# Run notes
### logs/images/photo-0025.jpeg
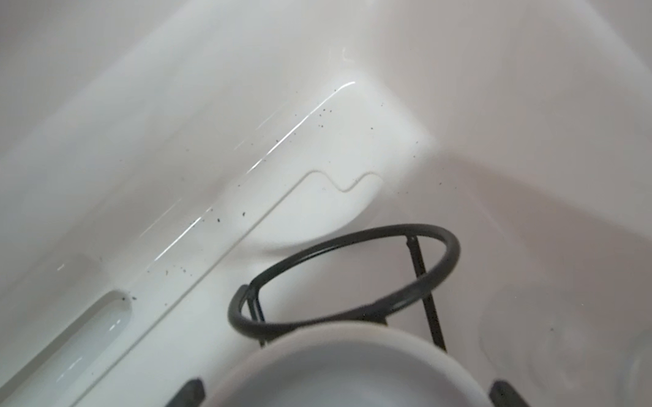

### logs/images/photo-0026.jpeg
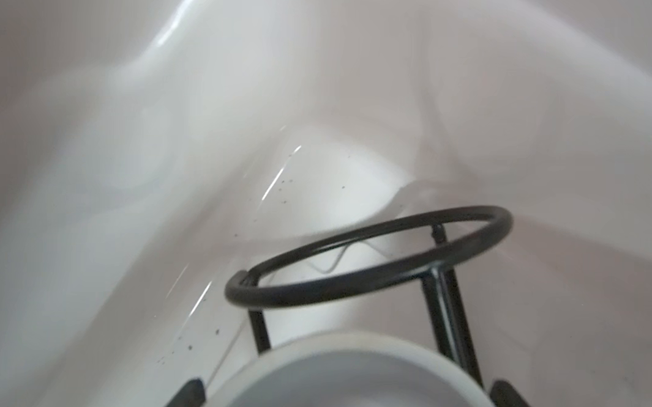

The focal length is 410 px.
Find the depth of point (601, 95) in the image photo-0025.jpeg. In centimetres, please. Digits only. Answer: 11.0
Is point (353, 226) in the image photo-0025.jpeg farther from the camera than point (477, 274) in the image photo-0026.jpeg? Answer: Yes
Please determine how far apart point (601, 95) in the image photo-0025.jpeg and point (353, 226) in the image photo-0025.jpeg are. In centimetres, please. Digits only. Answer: 12.2
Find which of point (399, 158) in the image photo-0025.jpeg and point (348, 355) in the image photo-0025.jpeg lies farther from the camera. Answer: point (399, 158) in the image photo-0025.jpeg
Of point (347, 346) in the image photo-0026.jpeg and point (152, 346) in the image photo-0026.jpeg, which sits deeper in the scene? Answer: point (152, 346) in the image photo-0026.jpeg
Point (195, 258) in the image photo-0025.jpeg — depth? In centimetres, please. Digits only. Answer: 20.1
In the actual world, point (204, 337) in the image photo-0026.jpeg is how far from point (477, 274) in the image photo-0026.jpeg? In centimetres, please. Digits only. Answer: 11.5
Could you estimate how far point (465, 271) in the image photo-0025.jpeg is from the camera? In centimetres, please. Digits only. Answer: 21.1
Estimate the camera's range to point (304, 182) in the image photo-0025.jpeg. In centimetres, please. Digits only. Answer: 20.6
